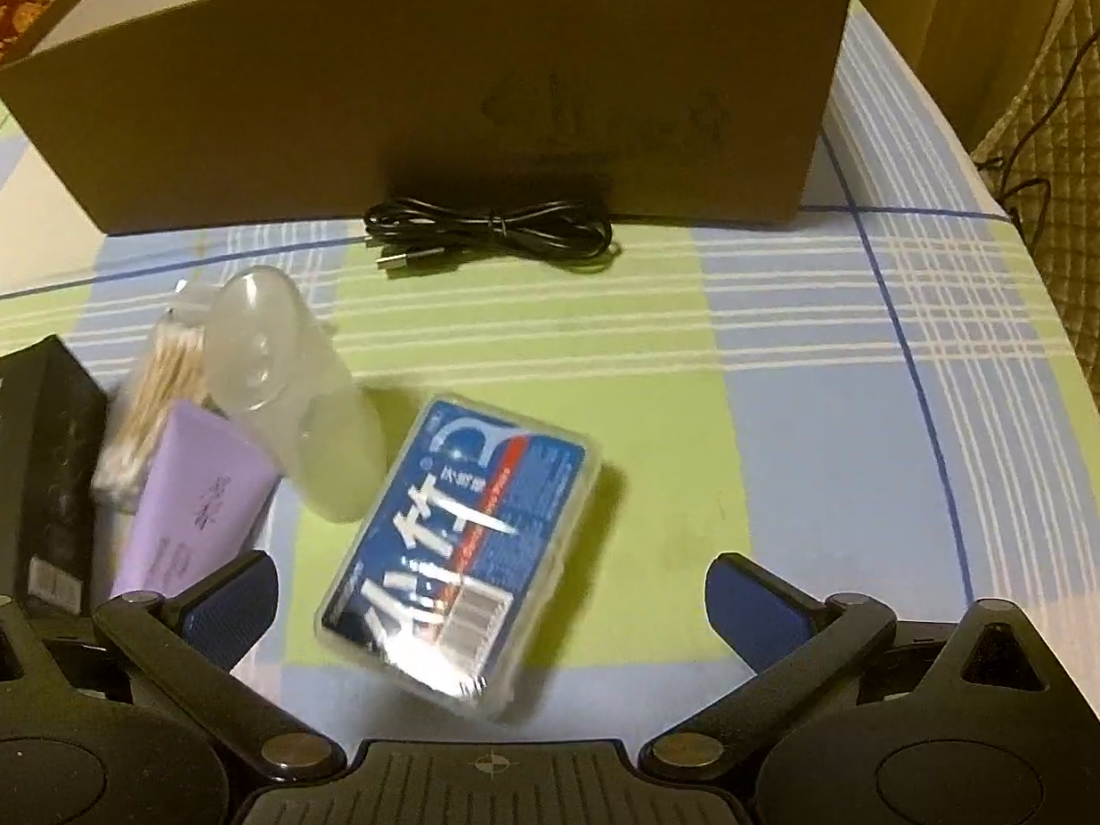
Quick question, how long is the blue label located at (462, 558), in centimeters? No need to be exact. 8 cm
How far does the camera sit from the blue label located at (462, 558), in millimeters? 173 mm
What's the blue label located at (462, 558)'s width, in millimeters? 48 mm
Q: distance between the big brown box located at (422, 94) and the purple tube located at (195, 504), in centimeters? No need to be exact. 16 cm
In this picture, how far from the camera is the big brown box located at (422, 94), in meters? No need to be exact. 0.22 m
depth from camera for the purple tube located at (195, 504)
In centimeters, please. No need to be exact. 20 cm
